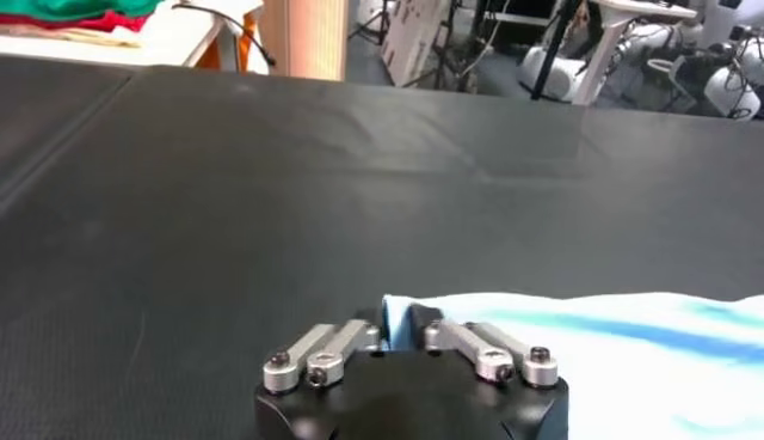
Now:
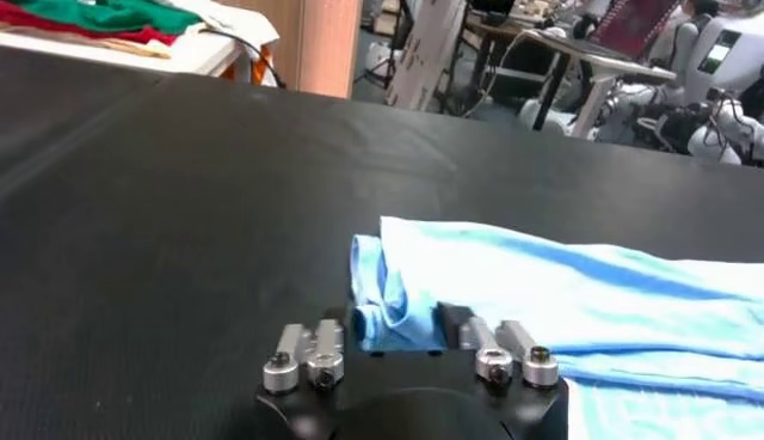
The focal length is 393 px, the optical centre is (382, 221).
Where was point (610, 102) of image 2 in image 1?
[621, 47]
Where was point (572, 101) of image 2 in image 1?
[579, 45]
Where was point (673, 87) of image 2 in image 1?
[691, 25]
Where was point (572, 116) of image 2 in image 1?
[580, 64]
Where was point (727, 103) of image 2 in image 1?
[753, 42]
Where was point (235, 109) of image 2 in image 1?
[219, 107]
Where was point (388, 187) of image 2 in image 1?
[399, 195]
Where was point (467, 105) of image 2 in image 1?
[468, 60]
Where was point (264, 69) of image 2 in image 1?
[249, 43]
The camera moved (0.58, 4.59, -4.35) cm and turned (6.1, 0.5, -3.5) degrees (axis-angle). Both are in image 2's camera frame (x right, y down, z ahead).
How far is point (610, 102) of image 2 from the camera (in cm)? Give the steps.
Match in image 1: (621, 47)
Lens distortion: small
Without the rotation = (621, 47) rotated by (-6.1, -0.5, 3.5) degrees = (616, 110)
Parallax in y = 110 - 102 = 8 px, too small to triangulate
Estimated depth ≈ 190.8 cm
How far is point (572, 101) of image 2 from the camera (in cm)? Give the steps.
Match in image 1: (579, 45)
Lens distortion: small
Without the rotation = (579, 45) rotated by (-6.1, -0.5, 3.5) degrees = (576, 105)
Parallax in x = 576 - 572 = 4 px, too small to triangulate
Estimated depth ≈ 289.4 cm
